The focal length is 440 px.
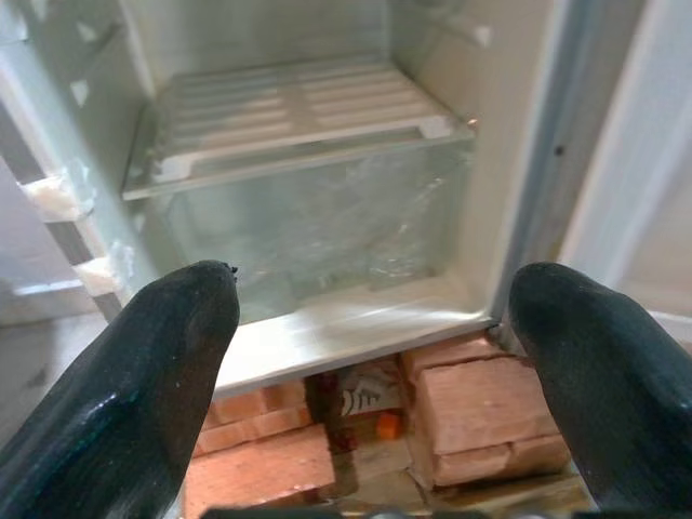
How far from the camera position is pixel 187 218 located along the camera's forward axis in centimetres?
46.5

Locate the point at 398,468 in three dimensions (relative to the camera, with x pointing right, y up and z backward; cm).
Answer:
(7.6, -32.3, -68.1)

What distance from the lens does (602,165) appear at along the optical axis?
1.152ft

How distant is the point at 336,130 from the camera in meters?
0.460

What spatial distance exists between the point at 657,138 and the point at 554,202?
13.5 centimetres

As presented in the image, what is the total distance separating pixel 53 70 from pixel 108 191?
10.1 cm

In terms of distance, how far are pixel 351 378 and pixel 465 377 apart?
27.4cm

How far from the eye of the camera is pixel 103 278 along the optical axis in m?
0.371

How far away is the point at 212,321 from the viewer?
86 mm

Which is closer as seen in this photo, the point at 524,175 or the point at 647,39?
the point at 647,39

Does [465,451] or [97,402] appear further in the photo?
[465,451]

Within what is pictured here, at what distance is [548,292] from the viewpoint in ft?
0.287

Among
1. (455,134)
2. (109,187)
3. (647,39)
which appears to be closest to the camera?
(647,39)

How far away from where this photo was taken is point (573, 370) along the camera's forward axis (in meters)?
0.080

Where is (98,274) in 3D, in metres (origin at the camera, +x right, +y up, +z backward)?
(-0.208, -0.013, -0.367)

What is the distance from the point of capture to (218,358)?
0.092 meters

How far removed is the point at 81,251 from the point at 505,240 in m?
0.411
